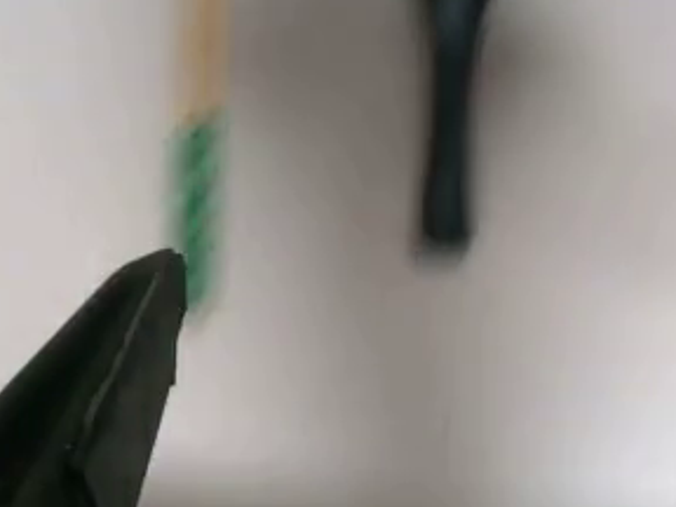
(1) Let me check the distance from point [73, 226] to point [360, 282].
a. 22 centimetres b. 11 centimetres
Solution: b. 11 centimetres
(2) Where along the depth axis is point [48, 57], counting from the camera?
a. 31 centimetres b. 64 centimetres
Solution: a. 31 centimetres
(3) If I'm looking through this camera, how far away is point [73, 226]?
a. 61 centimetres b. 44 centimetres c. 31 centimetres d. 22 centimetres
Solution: c. 31 centimetres
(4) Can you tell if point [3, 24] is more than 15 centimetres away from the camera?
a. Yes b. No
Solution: a. Yes
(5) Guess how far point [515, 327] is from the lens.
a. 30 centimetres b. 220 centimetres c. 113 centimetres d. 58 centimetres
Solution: a. 30 centimetres
